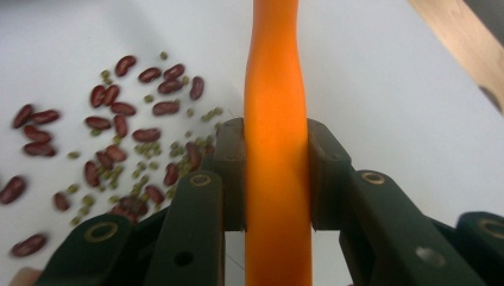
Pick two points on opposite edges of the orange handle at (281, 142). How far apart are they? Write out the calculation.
Actual span: about 2.0 cm
Opposite edges: (245, 143), (307, 142)
Apparent span = sqrt((307 - 245)^2 + (143 - 142)^2) = 62 px
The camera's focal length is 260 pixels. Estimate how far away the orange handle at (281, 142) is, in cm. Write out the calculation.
Depth = focal length * actual span / apparent span = 260 * 2.0 / 62 = 8.4 cm
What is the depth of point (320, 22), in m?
0.217
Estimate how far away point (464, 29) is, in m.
0.279
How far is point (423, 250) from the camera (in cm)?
4.8
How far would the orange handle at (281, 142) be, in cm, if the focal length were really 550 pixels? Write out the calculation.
Depth = focal length * actual span / apparent span = 550 * 2.0 / 62 = 17.7 cm
